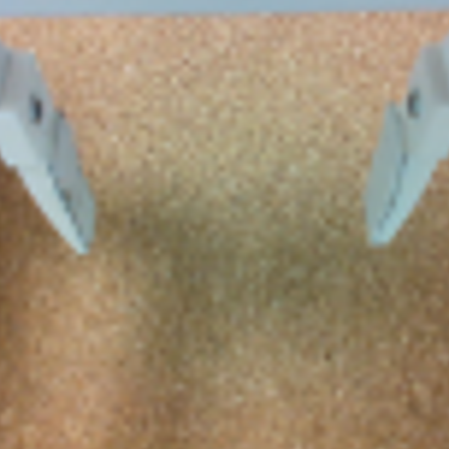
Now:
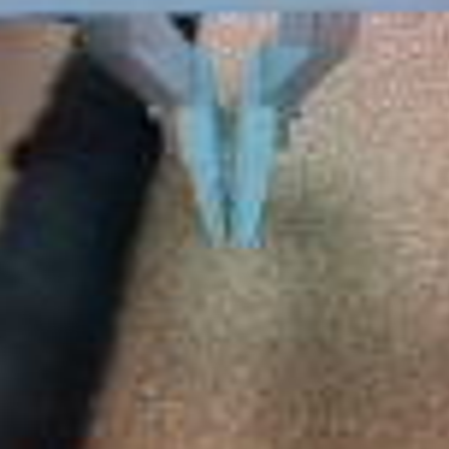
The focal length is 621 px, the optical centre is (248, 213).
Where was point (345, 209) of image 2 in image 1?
[187, 213]
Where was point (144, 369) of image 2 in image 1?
[0, 397]
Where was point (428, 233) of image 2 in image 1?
[263, 232]
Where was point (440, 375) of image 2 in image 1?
[273, 371]
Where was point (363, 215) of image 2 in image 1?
[204, 219]
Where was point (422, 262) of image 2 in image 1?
[258, 262]
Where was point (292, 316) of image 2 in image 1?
[140, 328]
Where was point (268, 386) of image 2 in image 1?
[120, 401]
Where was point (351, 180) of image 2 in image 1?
[192, 181]
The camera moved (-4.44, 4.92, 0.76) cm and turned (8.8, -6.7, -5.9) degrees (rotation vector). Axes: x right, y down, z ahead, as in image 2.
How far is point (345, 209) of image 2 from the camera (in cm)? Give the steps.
In image 1: (187, 213)
Lens distortion: small
With the camera's turn undone = (187, 213) rotated by (-8.8, 6.7, 5.9) degrees = (255, 306)
Shift in y = 306 - 209 = 97 px
Pixels from centre = 306 - 213 = 93 px
Depth = (focal length * move down - pixels from centre * move ahead) / shift = (621 * 4.92 - 93 * 0.76) / 97 = (3055.32 - 70.68) / 97 = 2984.64 / 97 = 30.8 cm
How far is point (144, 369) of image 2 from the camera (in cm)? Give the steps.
In image 1: (0, 397)
Lens distortion: small
With the camera's turn undone = (0, 397) rotated by (-8.8, 6.7, 5.9) degrees = (47, 472)
Shift in y = 472 - 369 = 103 px
Pixels from centre = 472 - 213 = 259 px
Depth = (focal length * move down - pixels from centre * move ahead) / shift = (621 * 4.92 - 259 * 0.76) / 103 = (3055.32 - 196.84) / 103 = 2858.48 / 103 = 27.8 cm
